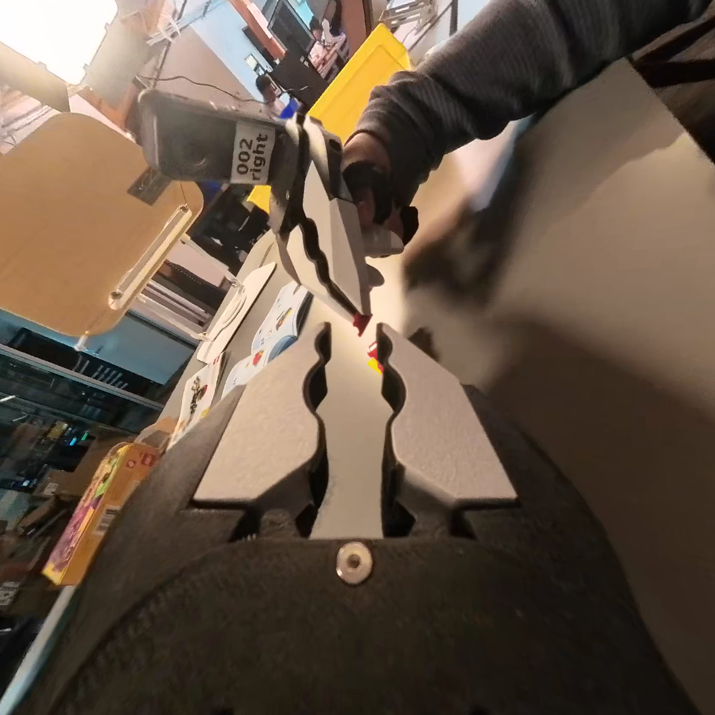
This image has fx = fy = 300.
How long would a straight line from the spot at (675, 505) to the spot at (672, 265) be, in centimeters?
9.5

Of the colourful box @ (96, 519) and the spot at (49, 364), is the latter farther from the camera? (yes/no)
yes

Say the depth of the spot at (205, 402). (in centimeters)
43.4

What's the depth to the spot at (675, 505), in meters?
0.091

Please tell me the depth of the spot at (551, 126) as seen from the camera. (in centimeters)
22.2

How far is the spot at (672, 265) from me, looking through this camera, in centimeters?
12.4

